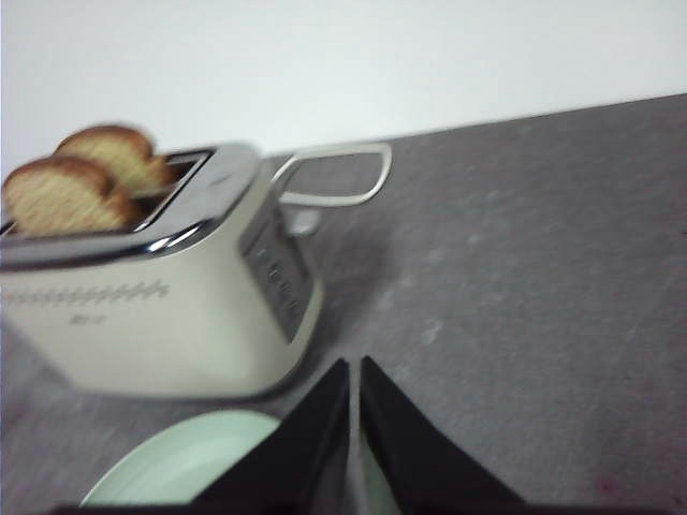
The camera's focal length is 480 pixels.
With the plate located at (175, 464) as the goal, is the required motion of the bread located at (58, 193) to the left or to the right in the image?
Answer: right
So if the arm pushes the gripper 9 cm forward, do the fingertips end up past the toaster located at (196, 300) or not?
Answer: no
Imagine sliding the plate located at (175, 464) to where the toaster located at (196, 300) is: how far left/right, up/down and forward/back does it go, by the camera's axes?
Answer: 3.0 cm to the right, 13.1 cm up, 4.4 cm back
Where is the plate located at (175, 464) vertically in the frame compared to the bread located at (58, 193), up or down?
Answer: down
